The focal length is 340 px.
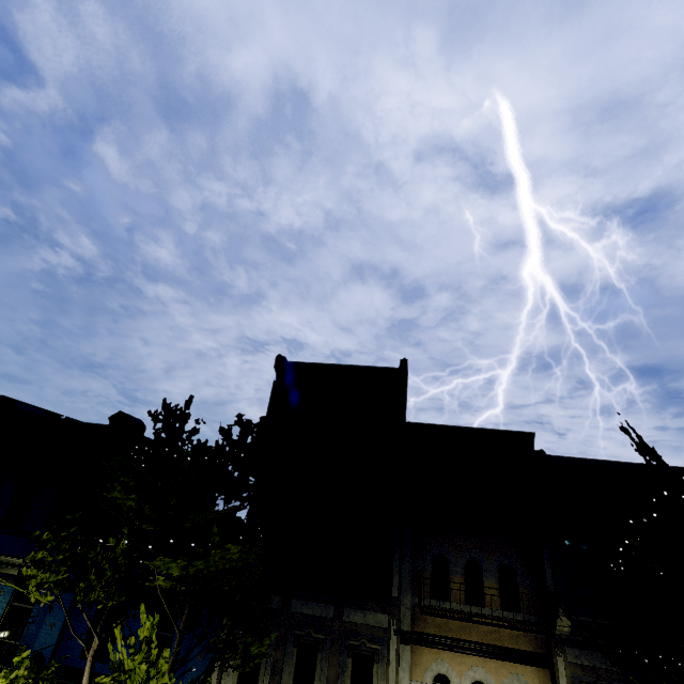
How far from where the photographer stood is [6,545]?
1211cm

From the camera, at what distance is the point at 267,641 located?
8547 millimetres

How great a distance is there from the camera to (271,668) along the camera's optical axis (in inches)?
383

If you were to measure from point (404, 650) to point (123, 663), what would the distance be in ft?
23.6

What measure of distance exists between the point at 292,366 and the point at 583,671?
12.2m

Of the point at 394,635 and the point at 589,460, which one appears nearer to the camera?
the point at 394,635

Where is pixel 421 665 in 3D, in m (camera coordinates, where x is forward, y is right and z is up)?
(9.56, 2.23, -9.04)

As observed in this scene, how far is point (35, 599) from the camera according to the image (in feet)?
25.8

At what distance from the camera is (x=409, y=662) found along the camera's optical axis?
9.50 meters

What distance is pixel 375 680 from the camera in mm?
9469

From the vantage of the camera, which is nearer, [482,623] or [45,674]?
[45,674]

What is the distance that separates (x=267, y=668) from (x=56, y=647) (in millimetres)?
6598

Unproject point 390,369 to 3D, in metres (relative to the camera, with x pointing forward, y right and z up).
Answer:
(13.52, 1.92, -1.08)

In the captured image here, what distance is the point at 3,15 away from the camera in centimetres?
7919

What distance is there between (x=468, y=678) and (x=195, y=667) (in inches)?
301

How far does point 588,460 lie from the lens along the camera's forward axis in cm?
1100

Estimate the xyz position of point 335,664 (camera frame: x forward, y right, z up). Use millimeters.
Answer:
(9602, -195, -9046)

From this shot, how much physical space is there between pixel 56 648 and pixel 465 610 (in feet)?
40.7

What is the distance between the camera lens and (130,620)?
10648 millimetres

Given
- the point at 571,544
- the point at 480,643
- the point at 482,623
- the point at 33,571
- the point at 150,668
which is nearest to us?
the point at 33,571

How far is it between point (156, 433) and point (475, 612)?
10238 mm

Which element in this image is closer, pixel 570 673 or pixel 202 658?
pixel 570 673

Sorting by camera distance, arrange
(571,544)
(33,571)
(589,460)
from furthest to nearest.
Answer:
(589,460) → (571,544) → (33,571)
